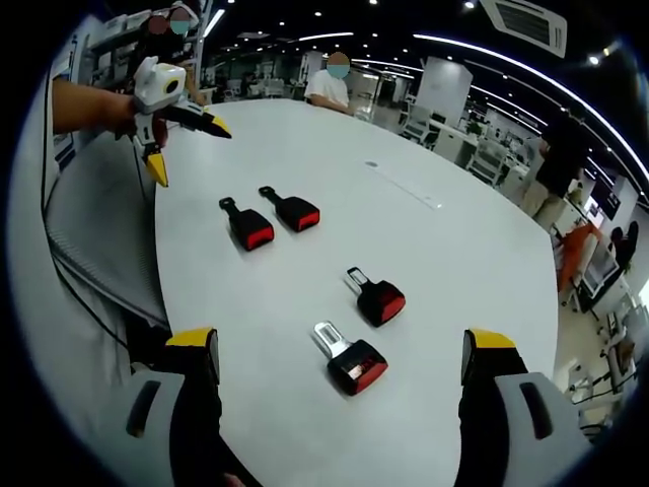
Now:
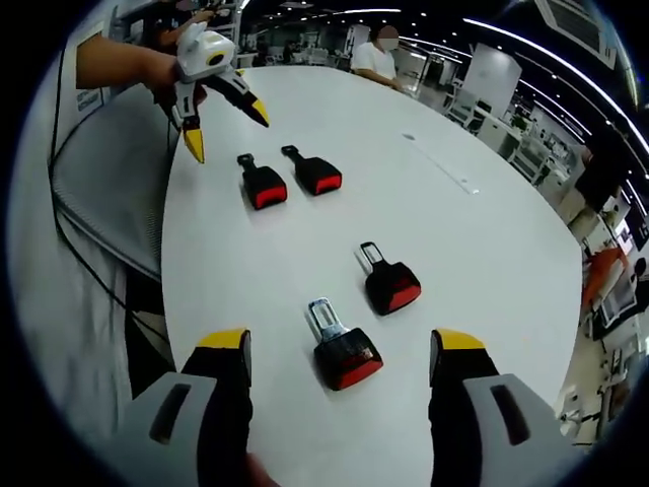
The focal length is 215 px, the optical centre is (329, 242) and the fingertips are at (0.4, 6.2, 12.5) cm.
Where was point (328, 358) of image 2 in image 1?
[340, 370]
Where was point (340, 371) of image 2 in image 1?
[353, 379]
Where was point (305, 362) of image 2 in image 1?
[320, 376]
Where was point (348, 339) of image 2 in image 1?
[354, 350]
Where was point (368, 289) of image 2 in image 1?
[360, 307]
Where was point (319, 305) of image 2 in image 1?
[323, 327]
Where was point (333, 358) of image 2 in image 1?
[344, 369]
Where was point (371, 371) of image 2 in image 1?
[379, 374]
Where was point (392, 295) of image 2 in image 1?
[383, 309]
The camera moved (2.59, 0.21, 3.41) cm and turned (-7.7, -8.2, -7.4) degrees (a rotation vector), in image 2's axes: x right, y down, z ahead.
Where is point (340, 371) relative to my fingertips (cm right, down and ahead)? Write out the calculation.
Match in image 1: (353, 379)
Lens distortion: noticeable, but triangulation still works here
With the camera's turn undone = (353, 379) rotated by (7.7, 8.2, 7.4) degrees = (367, 347)
Parallax in x = 367 - 340 = 27 px
Pixels from centre = 367 - 329 = 38 px
Depth = (focal length · move right - pixels from centre · move ahead) / parallax = (215 · 2.59 - 38 · 3.41) / 27 = (556.85 - 129.58) / 27 = 427.27 / 27 = 15.8 cm
Right of the camera ≈ 0.9 cm
Down from the camera ≈ 11.0 cm
Offset = (right, down, depth) - fingertips = (0.9, 11.0, 15.8) - (0.4, 6.2, 12.5) = (0.5, 4.8, 3.3) cm
Would closing now pinch that exact spot? no
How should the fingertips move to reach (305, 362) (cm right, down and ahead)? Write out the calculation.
Match in image 1: (320, 376)
Lens distortion: noticeable, but triangulation still works here
With the camera's turn undone = (320, 376) rotated by (7.7, 8.2, 7.4) degrees = (336, 339)
Parallax in x = 336 - 305 = 31 px
Pixels from centre = 336 - 329 = 7 px
Depth = (focal length · move right - pixels from centre · move ahead) / parallax = (215 · 2.59 - 7 · 3.41) / 31 = (556.85 - 23.87) / 31 = 532.98 / 31 = 17.2 cm
Right of the camera ≈ -2.2 cm
Down from the camera ≈ 10.9 cm
Offset = (right, down, depth) - fingertips = (-2.2, 10.9, 17.2) - (0.4, 6.2, 12.5) = (-2.6, 4.7, 4.7) cm
Would closing now pinch that exact spot? no
